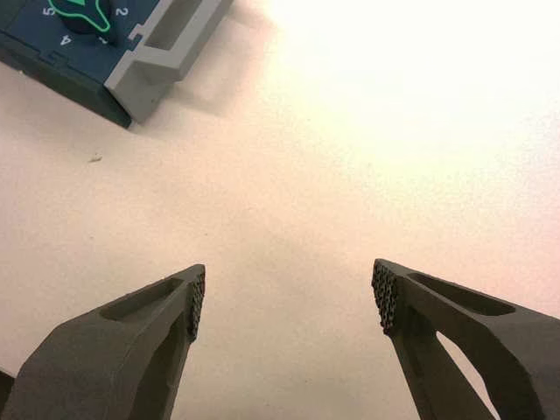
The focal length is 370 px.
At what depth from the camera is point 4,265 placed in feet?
1.168

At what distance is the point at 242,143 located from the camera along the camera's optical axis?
38.8cm

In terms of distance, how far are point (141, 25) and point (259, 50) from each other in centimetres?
13.7

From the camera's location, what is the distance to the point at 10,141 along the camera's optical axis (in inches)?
14.90

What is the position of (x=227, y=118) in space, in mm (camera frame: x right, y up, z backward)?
(-56, 97, -392)

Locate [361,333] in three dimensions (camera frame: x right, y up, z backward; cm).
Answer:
(7.8, -11.9, -35.9)

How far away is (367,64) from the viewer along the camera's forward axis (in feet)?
1.345

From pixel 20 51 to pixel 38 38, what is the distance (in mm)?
19

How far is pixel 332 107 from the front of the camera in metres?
0.399

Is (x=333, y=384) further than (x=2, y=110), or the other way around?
(x=2, y=110)

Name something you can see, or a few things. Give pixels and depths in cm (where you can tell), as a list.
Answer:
- grey handle [163, 45]: 32.1 cm
- green knob [78, 11]

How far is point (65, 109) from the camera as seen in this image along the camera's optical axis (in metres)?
0.387

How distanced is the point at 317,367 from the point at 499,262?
0.684ft

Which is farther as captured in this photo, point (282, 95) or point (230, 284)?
point (282, 95)

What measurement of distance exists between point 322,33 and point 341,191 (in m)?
0.181

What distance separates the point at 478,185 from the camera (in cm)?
39.0

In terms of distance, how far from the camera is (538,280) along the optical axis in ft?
1.229

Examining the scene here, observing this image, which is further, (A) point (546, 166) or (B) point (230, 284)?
(A) point (546, 166)
